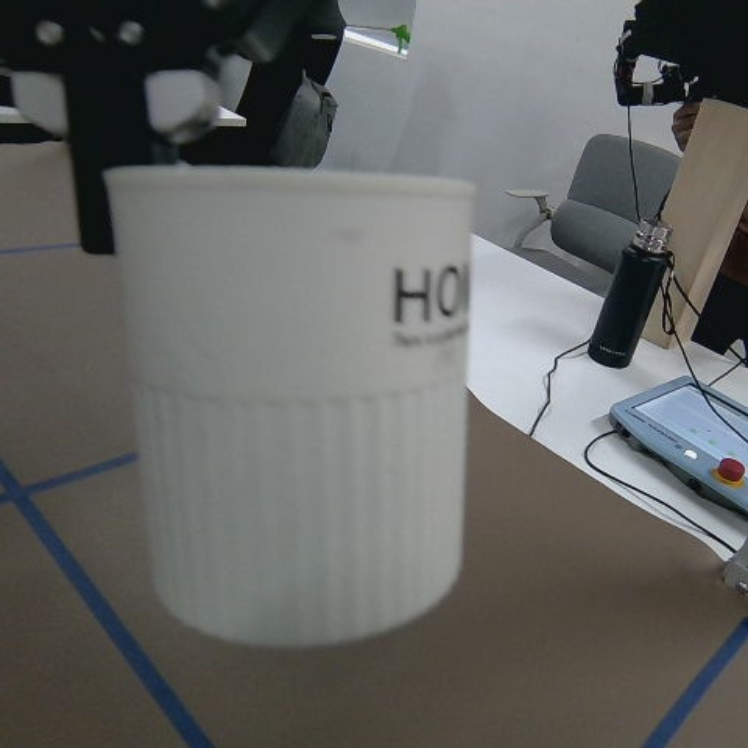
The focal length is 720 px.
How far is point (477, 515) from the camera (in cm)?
57.8
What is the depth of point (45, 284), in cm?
75.8
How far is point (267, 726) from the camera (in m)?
0.386
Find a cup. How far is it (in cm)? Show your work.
Pixel: (298, 299)
Edge pixels: (279, 644), (289, 170)
Size in the image = sqrt((289 - 279)^2 + (644 - 170)^2) = 474 px
True size ≈ 10.4 cm
Depth = focal length * true size / size in the image = 720 * 10.4 / 474 = 15.8 cm
